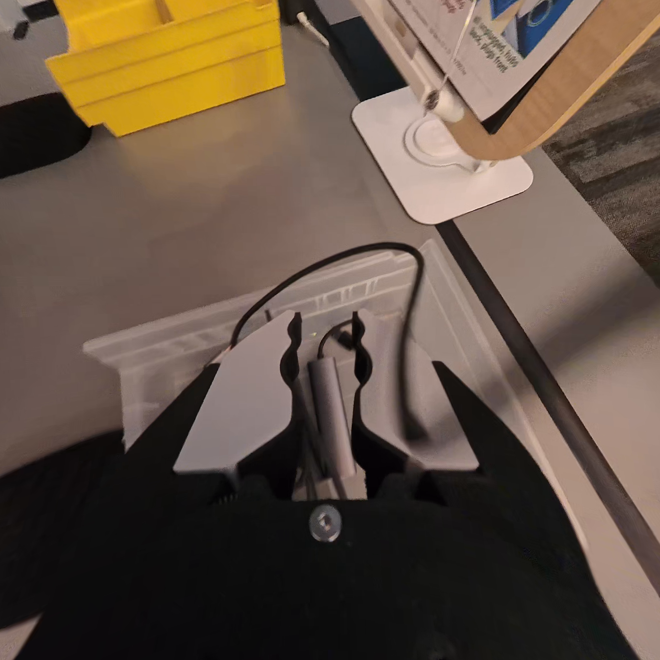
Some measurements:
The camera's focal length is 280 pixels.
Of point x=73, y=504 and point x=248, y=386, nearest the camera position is point x=248, y=386.
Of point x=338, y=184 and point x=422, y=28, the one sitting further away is point x=338, y=184.
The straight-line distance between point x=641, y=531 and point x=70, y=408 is 55.3 cm.
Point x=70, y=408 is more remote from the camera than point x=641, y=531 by 6.0 cm.
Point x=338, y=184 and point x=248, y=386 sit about 34.9 cm from each other.
